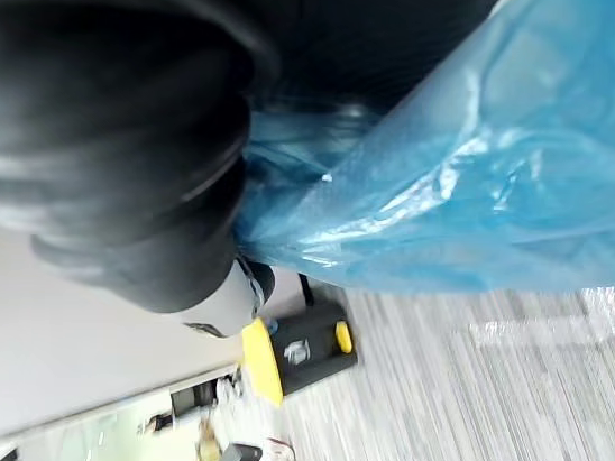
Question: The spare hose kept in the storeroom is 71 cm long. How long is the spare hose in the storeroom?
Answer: 71 cm

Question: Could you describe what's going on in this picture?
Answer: A shiny, translucent plastic sheet or bag fills much of the upper right, next to a large dark, ridged shape on the left that is out of focus. Below them is a streaky grey surface with a two-toned container on it, and some blurry items sit in the background at the lower left. The view appears to be tilted.

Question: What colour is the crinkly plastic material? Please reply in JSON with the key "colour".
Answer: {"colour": "blue"}

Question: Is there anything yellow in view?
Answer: Yes, there is yellow on the dark container near the bottom.

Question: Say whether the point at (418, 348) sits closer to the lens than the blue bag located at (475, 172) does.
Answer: No

